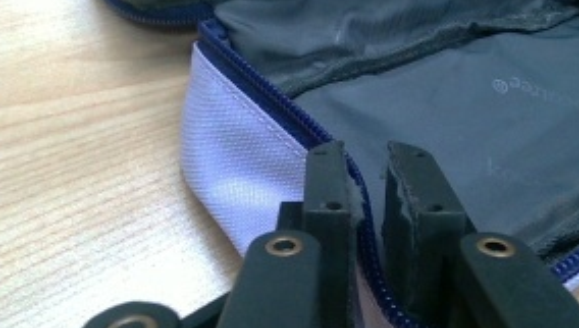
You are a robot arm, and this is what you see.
Camera-wise, the spot at x=215, y=56 or the spot at x=68, y=66, which is closer?
The spot at x=215, y=56

Is the spot at x=172, y=113 more distant from the camera than 29 cm? Return a boolean.
False

How far does the camera sit from the spot at x=178, y=166? No need to be exact.
Roughly 15 cm

I want to know how far the spot at x=378, y=139 is from the camera. No need to be exact.
Roughly 15 cm

Compare the depth of the spot at x=529, y=180 and the spot at x=84, y=296. Which is farther?
The spot at x=529, y=180

How long would a straight line from the spot at x=68, y=66 to the spot at x=172, y=113 be? No need to be exact.
Roughly 4 cm

